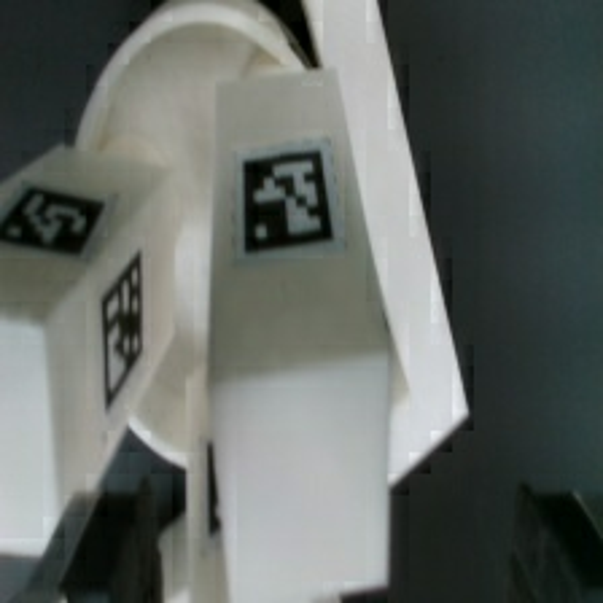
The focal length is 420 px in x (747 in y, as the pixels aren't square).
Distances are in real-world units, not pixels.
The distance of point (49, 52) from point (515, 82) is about 18.1 centimetres.
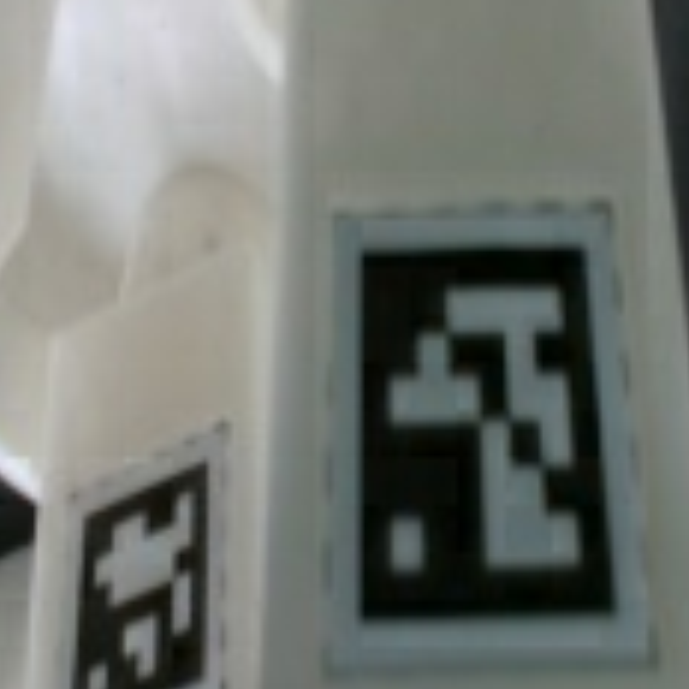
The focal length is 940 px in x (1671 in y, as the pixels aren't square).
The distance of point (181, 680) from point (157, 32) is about 6.3 centimetres.
